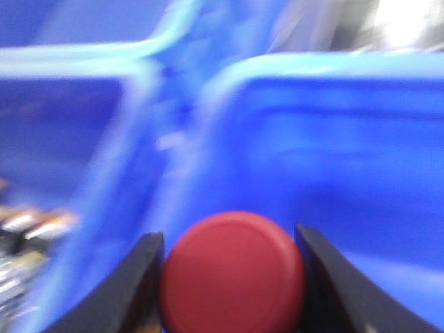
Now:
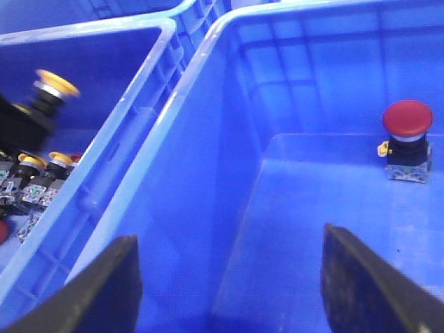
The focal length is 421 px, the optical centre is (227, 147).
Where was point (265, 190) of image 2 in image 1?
hidden
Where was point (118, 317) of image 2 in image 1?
on the gripper
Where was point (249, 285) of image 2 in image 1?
out of view
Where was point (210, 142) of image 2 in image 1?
hidden
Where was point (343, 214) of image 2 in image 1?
out of view
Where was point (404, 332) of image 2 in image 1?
on the gripper
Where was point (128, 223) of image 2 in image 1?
out of view
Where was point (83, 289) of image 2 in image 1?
on the gripper
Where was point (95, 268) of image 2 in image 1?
on the gripper
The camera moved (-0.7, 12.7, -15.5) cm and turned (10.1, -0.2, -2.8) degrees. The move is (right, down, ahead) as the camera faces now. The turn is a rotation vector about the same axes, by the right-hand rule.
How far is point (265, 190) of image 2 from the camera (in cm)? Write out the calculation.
Match in image 1: hidden, so can't triangulate
Depth ~ 43.0 cm
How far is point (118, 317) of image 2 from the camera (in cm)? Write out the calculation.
Match in image 1: it moves with the camera, so can't triangulate
Depth ~ 10.0 cm
